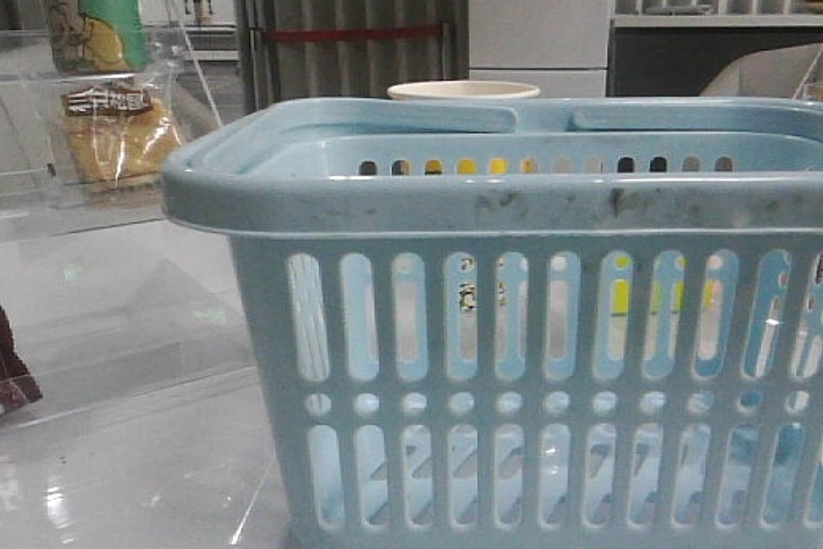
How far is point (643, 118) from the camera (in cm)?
45.6
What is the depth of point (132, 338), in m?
0.605
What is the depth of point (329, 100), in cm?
44.8
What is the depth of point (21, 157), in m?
1.491
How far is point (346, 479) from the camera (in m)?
0.327
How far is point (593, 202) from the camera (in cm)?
25.4
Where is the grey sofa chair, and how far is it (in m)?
(782, 70), 1.626 m
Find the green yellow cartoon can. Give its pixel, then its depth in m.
(89, 27), 0.571 m
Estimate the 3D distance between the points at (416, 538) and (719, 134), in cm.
29.4
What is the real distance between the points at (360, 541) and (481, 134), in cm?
24.8
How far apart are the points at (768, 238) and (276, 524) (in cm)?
26.4
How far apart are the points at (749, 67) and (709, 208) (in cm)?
157.8
